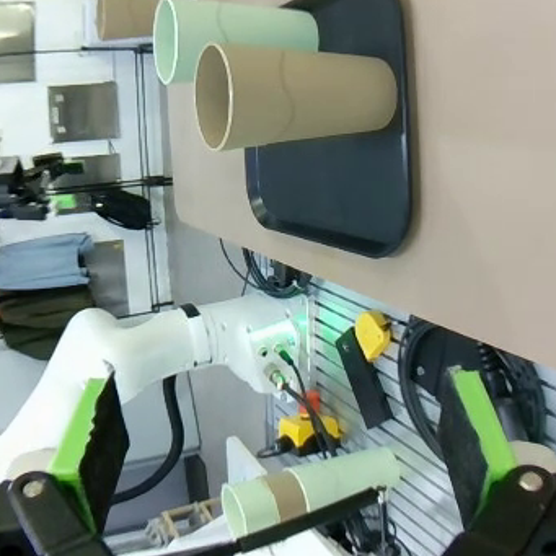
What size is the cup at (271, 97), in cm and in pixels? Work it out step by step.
True size ≈ 17.1 cm
Edge pixels: (196, 97), (397, 97)
Size in the image = 397 − 196 = 201 px
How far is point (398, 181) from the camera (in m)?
0.51
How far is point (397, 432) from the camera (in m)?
0.79
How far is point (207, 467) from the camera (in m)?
4.50
